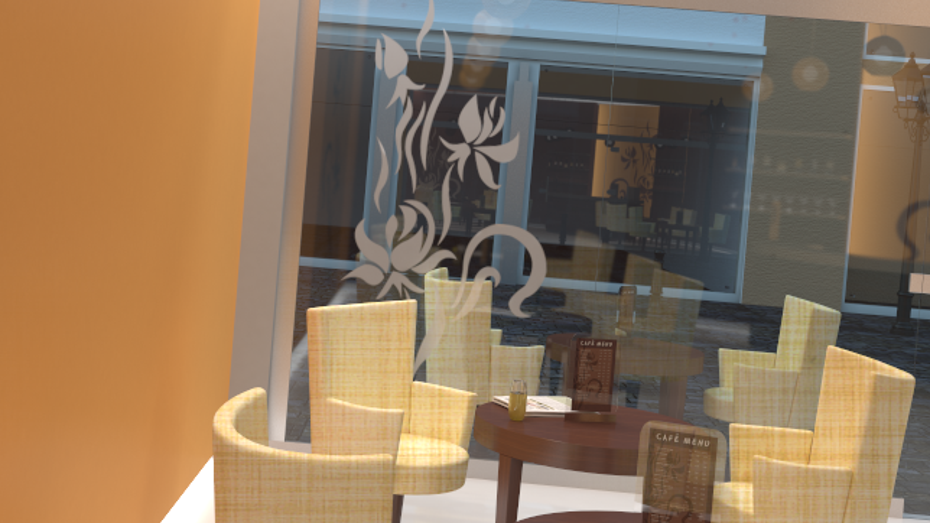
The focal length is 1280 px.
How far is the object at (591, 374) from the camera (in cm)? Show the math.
Edge pixels: (593, 337), (590, 422)
Physical size ≈ 31.9 cm
Size in the image = √((593 - 590)² + (422 - 337)²) = 85 px
Distance from the camera = focal length × physical size / size in the image = 1280 × 31.9 / 85 = 480.4 cm
